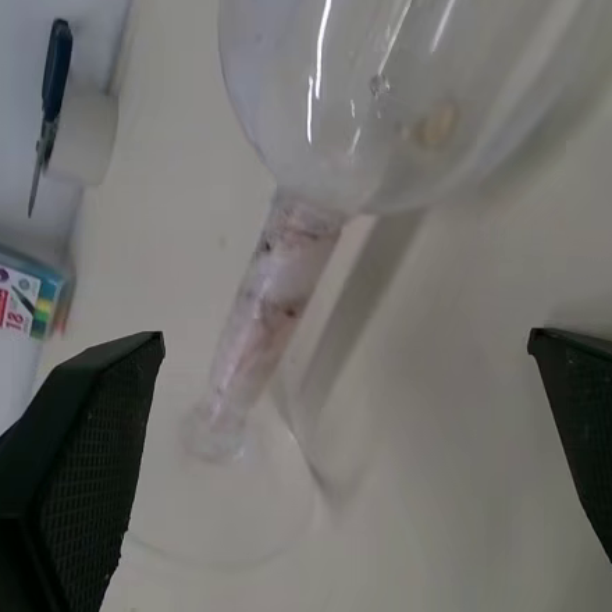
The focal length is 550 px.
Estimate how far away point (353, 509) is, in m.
0.147
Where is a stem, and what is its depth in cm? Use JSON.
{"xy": [301, 234], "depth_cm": 12.5}
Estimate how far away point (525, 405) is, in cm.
10.3
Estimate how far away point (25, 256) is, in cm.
51.2
